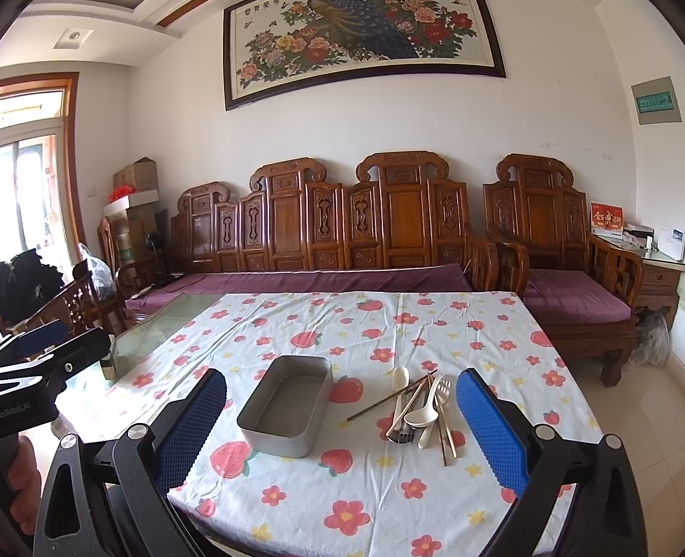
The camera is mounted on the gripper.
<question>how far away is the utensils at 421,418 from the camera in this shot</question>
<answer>16.4 in</answer>
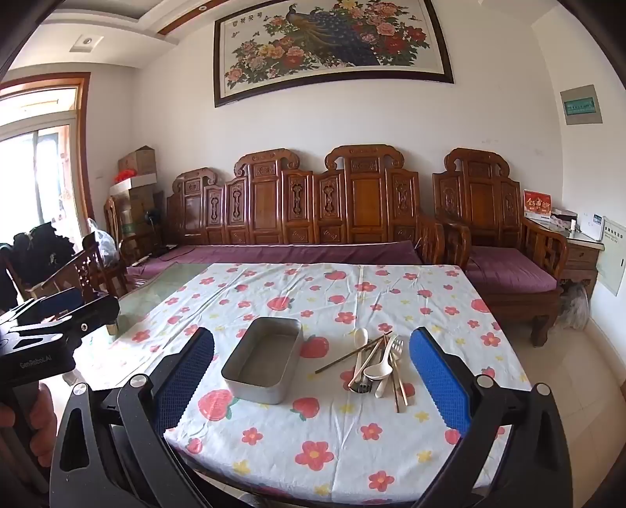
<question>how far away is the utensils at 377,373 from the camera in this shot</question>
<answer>16.8 in</answer>
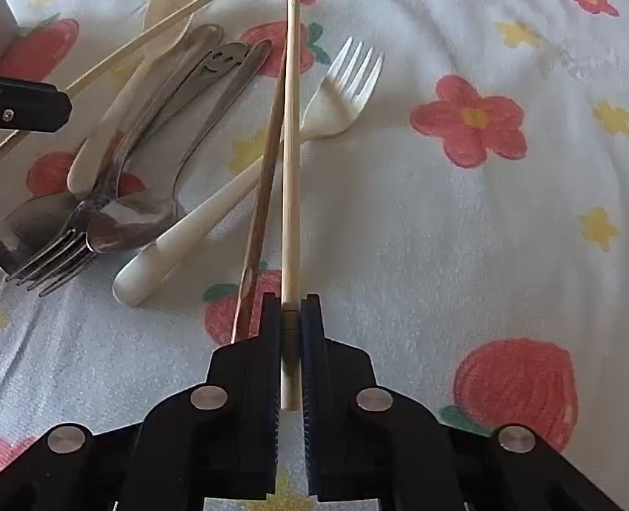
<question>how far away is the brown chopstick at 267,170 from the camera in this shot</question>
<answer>7.0 in</answer>
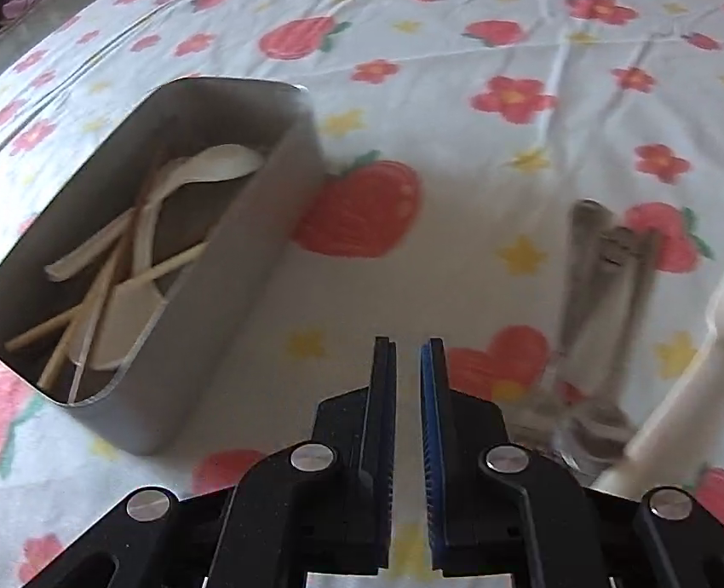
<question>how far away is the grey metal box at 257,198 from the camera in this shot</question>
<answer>9.4 in</answer>
